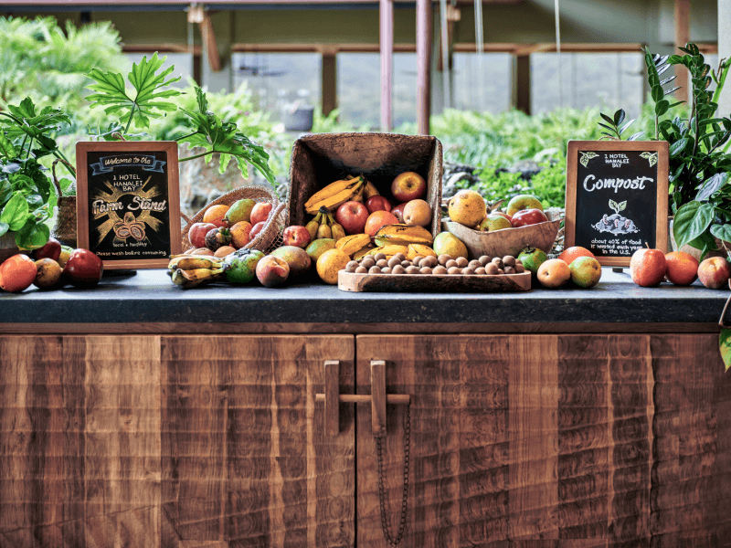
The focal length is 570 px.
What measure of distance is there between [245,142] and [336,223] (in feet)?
1.19

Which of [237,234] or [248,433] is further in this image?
[237,234]

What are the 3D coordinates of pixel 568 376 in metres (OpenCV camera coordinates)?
(0.40, 0.20, 1.13)

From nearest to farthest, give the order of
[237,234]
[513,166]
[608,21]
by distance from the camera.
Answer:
[237,234]
[513,166]
[608,21]

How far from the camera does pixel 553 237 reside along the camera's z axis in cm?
138

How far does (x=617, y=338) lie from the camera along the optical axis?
113 cm

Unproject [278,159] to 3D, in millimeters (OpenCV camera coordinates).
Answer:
(-910, -1195, 5965)

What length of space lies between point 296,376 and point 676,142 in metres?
1.10

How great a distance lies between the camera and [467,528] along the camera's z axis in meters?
1.15

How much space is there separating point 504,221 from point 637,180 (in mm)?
358

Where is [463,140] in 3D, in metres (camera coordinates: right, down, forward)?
(1.26, -1.72, 7.35)

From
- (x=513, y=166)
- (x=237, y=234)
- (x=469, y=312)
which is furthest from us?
(x=513, y=166)

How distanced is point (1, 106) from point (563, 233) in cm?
758

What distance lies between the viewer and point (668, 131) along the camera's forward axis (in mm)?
1521

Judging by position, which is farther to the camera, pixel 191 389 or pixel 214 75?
pixel 214 75

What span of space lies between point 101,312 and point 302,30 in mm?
9845

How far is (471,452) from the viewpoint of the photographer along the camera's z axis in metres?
1.14

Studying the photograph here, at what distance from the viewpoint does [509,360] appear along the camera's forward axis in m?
1.13

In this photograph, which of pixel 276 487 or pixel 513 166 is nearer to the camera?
pixel 276 487

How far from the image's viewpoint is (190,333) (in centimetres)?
115

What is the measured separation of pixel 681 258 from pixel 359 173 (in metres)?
0.84

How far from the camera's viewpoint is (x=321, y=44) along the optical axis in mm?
9930

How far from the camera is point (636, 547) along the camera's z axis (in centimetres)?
115
